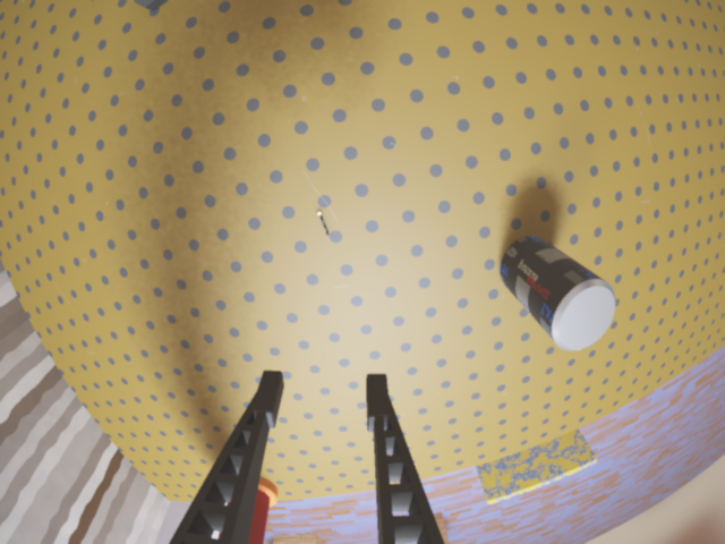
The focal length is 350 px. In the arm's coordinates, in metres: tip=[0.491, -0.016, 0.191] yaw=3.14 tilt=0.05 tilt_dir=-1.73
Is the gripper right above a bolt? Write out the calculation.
Bolt: pixel (323, 222)
Going straight down, the gripper lands at: (341, 227)
Offset right in the picture ≈ -0.017 m
Offset up in the picture ≈ 0.006 m
Picture right, in the arm's axes = (cos(yaw), sin(yaw)) = (cos(3.14), sin(3.14)) = (-1.000, 0.002)
Picture up, in the arm's axes = (-sin(yaw), cos(yaw)) = (-0.002, -1.000)
Move = offset right × picture right + offset up × picture up = -0.017 × (-1.000, 0.002) + 0.006 × (-0.002, -1.000) = (0.017, -0.006) m
Goal = tip + move = (0.491, -0.016) + (0.017, -0.006) = (0.508, -0.022) m
Distance to move = √(0.017² + (-0.006)²) = 0.018 m
Lined up (within 0.02 m)? 0.018 < 0.02, so yes
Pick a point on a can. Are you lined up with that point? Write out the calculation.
Can: pixel (557, 292)
Going straight down, the gripper lands at: (341, 227)
Offset right in the picture ≈ 0.169 m
Offset up in the picture ≈ -0.016 m
Picture right, in the arm's axes = (cos(yaw), sin(yaw)) = (cos(3.14), sin(3.14)) = (-1.000, 0.002)
Picture up, in the arm's axes = (-sin(yaw), cos(yaw)) = (-0.002, -1.000)
Move = offset right × picture right + offset up × picture up = 0.169 × (-1.000, 0.002) + (-0.016) × (-0.002, -1.000) = (-0.169, 0.016) m
Goal = tip + move = (0.491, -0.016) + (-0.169, 0.016) = (0.322, 0.000) m
Distance to move = √((-0.169)² + 0.016²) = 0.170 m
Lined up (within 0.02 m)? 0.170 ≥ 0.02, so no
